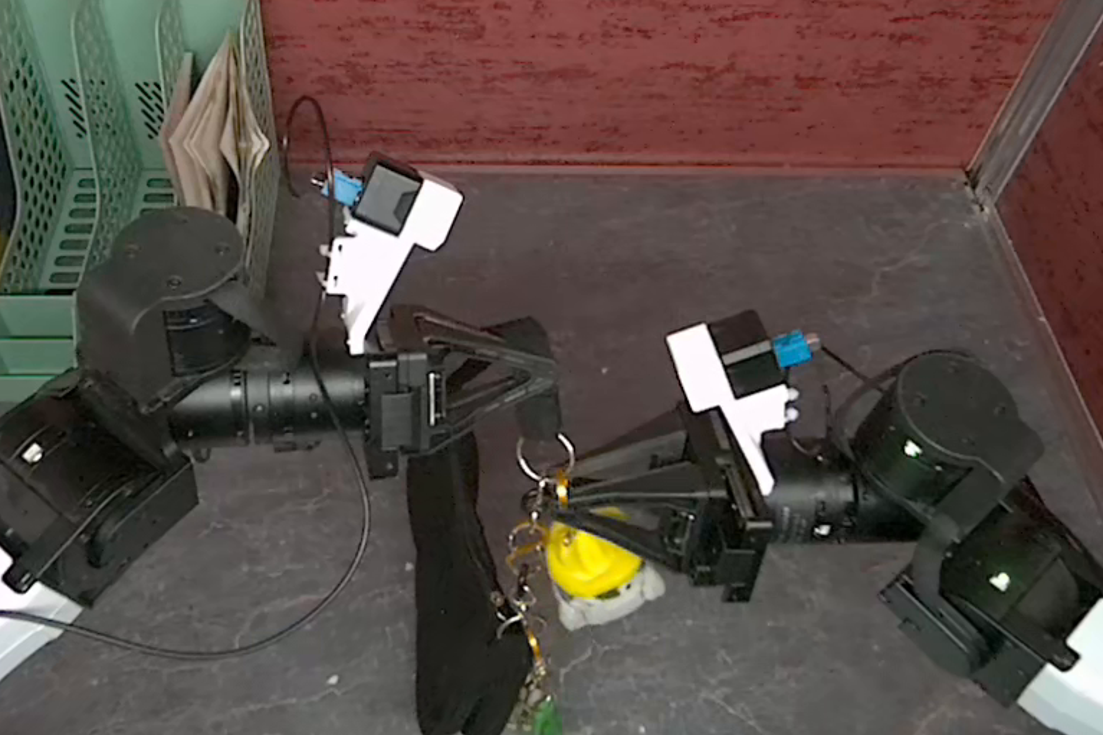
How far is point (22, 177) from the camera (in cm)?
107.7
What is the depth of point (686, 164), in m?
1.267
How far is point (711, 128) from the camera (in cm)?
122.6
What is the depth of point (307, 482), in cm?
98.1
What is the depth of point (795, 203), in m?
1.219
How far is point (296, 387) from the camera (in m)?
0.495
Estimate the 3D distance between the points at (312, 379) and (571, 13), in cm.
71.2
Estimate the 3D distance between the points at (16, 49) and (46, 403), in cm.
68.2
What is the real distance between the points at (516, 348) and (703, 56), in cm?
71.5
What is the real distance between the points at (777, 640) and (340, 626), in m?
0.373
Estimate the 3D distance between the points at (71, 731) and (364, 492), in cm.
30.8
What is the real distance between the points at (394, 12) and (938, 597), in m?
0.787
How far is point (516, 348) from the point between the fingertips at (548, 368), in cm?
2.3
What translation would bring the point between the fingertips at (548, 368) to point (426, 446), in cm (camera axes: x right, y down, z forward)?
-6.3, 3.7, -2.3
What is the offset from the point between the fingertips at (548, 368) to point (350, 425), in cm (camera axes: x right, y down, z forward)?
-10.0, 2.4, -3.7
